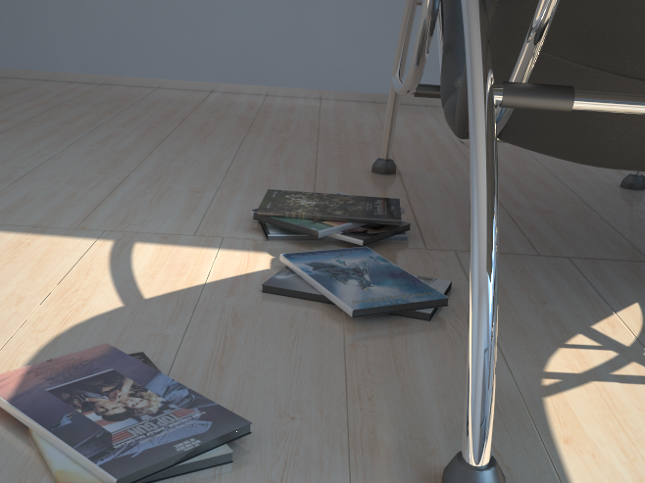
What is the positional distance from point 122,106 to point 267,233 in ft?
5.95

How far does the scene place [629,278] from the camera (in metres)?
1.76

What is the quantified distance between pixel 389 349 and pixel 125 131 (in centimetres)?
188

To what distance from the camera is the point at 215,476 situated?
3.21 ft

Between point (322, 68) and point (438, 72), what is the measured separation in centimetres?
54

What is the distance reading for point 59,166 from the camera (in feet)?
7.98

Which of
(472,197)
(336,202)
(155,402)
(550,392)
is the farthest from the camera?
(336,202)

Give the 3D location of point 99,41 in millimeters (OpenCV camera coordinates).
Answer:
(-1000, -895, 4024)

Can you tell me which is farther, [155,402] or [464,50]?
[464,50]

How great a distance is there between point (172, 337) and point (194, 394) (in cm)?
25

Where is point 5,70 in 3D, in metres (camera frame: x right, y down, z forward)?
(-1.43, -0.77, 4.07)

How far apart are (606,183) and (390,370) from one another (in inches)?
64.0

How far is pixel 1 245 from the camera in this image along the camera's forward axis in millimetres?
1738

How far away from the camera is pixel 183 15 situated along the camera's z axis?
13.1 ft

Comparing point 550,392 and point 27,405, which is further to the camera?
point 550,392

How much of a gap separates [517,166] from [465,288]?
1288mm

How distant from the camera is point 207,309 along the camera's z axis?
4.83 feet

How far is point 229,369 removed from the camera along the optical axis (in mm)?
1248

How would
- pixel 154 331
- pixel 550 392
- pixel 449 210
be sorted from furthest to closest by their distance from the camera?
1. pixel 449 210
2. pixel 154 331
3. pixel 550 392

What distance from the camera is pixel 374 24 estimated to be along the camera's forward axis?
13.1 ft

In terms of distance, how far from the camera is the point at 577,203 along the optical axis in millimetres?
2378

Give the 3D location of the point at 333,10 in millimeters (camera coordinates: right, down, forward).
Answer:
(53, -1035, 3972)

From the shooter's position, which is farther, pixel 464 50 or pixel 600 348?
pixel 464 50
